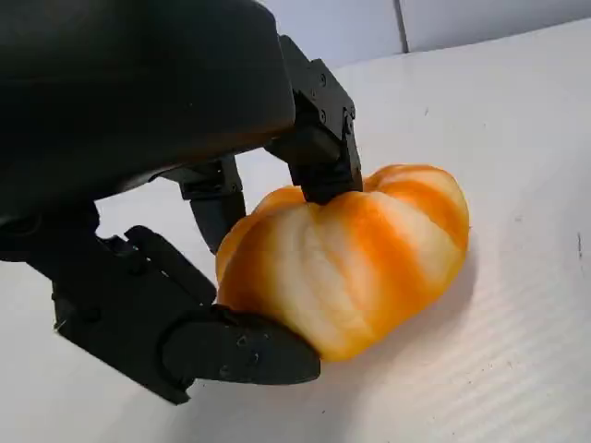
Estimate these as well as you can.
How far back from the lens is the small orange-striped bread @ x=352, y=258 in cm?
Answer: approx. 11.5 cm
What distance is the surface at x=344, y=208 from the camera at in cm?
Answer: approx. 12.3 cm
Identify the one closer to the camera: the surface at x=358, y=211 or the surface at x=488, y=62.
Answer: the surface at x=358, y=211
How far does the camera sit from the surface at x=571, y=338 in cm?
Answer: approx. 12.5 cm
